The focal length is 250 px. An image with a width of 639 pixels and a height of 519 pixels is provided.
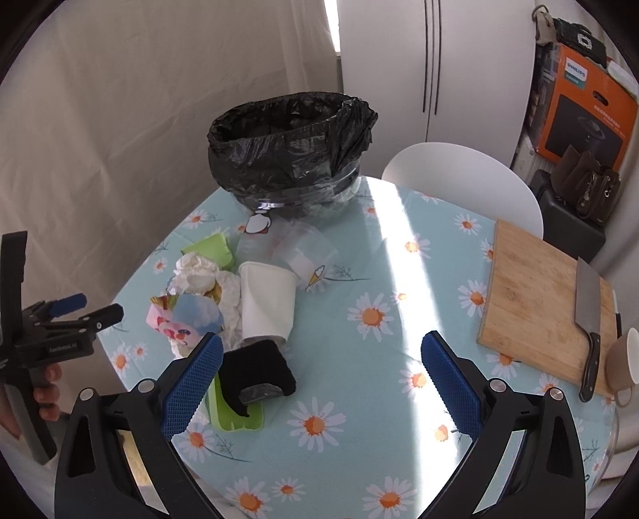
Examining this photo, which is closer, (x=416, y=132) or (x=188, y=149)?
(x=188, y=149)

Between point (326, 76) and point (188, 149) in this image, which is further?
point (326, 76)

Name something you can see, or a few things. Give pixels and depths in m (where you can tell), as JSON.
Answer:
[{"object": "white paper cup", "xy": [266, 298], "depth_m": 0.278}, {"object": "bamboo cutting board", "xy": [535, 304]}, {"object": "black bag", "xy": [288, 148], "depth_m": 0.262}, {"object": "beige mug", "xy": [623, 363]}, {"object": "white chair", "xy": [463, 176], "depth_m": 0.441}, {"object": "green tray", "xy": [236, 415], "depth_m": 0.216}]

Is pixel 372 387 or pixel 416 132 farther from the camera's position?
pixel 416 132

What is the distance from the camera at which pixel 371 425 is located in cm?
22.8

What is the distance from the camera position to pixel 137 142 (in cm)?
45.3

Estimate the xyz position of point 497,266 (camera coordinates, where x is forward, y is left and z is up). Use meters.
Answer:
(0.307, -0.277, -0.001)

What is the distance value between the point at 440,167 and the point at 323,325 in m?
0.42

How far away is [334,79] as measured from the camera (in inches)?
41.22

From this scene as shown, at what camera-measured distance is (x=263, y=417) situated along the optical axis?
0.800 feet

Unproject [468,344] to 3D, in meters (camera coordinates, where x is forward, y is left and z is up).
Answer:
(0.264, -0.195, -0.103)

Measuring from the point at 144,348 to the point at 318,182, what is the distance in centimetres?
37.3

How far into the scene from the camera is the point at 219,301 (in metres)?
0.31

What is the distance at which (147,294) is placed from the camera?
0.37 m

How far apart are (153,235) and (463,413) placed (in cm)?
78.7

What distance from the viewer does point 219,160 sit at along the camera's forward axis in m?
0.28

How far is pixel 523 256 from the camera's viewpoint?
0.31m

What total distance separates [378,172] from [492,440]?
1.63 m
